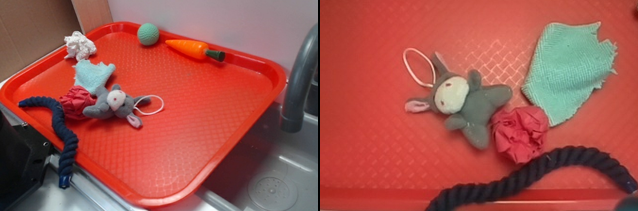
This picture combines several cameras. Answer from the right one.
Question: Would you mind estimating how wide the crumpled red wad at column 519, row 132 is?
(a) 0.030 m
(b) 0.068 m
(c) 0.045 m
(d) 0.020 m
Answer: (c) 0.045 m

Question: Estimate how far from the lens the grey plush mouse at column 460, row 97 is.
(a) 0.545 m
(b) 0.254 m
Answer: (b) 0.254 m

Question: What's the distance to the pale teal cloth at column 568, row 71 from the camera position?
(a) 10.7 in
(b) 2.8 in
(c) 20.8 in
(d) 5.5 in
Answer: (a) 10.7 in

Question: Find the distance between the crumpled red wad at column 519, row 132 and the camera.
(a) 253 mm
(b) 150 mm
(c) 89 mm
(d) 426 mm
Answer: (a) 253 mm

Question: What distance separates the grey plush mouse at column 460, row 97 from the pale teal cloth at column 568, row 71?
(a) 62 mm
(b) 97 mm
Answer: (b) 97 mm

